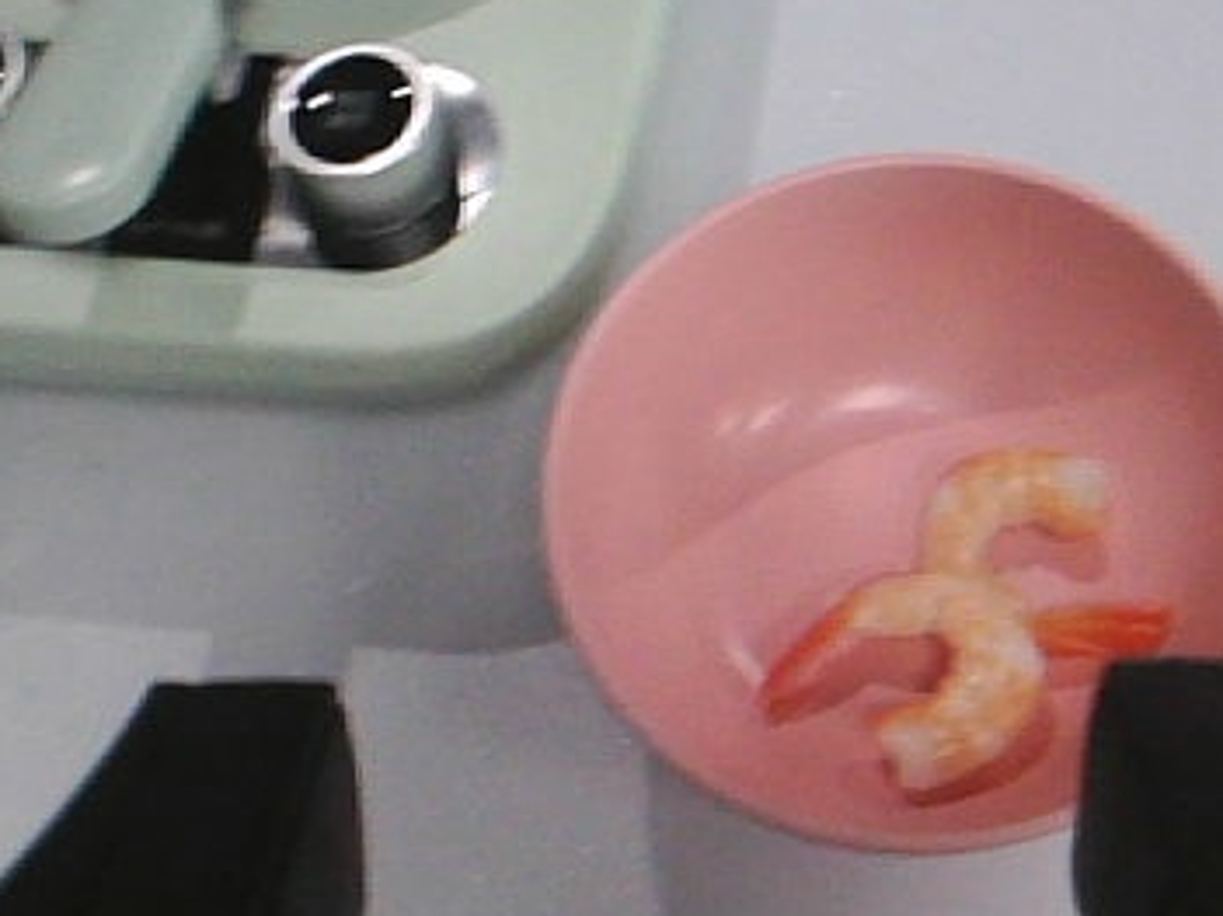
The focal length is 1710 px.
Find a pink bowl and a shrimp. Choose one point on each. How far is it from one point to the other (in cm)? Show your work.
Pink bowl: pixel (862, 325), depth ≈ 35.2 cm
Shrimp: pixel (991, 492), depth ≈ 34.3 cm
Offset across the image ≈ 4.2 cm
Depth offset = 35.2 - 34.3 = 0.9 cm
Straight-line distance = sqrt(offset across the image^2 + depth offset^2) = sqrt(4.2^2 + 0.9^2) = 4.3 cm
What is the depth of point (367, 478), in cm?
38.1
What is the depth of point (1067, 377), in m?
0.341
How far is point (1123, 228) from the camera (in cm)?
32.5
